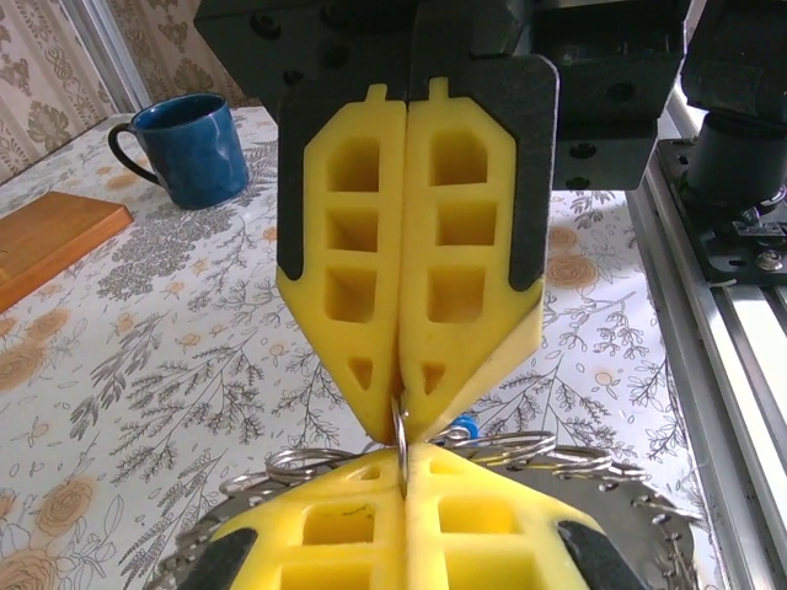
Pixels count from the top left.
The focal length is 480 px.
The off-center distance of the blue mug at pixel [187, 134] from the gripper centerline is 19 cm left.
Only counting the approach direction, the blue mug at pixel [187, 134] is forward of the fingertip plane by 37 cm.
